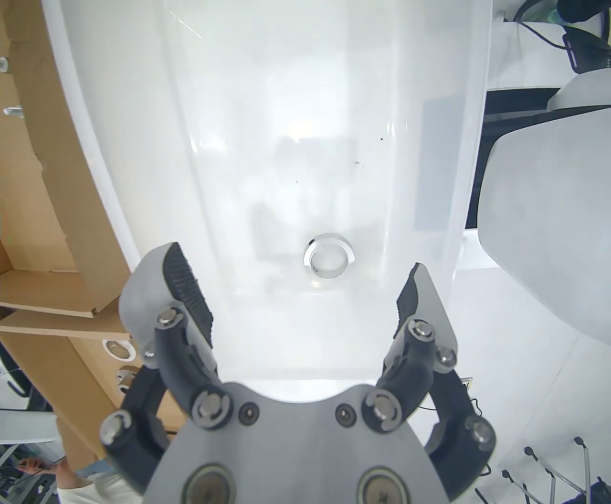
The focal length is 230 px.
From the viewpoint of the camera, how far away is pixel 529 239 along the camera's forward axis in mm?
188

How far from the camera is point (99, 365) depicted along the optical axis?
1.116 feet

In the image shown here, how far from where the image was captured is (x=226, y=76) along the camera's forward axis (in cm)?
17.5

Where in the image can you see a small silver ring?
(328, 256)

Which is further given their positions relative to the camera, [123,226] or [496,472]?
[496,472]

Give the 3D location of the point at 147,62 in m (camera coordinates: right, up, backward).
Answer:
(-0.124, 0.159, -0.174)

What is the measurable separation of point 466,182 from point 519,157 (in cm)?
6.4

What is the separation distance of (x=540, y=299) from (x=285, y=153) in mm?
273

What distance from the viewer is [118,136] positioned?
20.0 cm

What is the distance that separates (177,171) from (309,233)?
137 mm

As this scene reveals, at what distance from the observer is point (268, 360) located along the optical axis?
300 millimetres

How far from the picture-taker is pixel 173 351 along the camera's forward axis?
0.069 meters

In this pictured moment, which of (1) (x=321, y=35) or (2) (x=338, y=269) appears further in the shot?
(2) (x=338, y=269)

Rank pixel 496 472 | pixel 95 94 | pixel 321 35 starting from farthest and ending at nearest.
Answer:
pixel 496 472 > pixel 95 94 > pixel 321 35

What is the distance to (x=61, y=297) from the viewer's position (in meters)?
0.220

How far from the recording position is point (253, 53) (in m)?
0.167

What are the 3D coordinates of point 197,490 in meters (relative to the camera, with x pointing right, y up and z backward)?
(-0.022, -0.051, -0.045)

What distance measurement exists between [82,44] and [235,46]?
0.135 m

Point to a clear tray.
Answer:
(268, 143)
